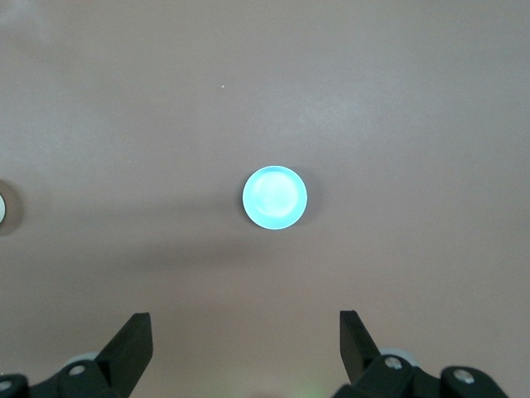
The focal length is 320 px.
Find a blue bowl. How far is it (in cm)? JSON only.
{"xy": [275, 197], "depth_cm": 63.6}
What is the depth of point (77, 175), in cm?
64.7
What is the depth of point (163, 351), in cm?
70.6
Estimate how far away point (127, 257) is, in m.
0.674
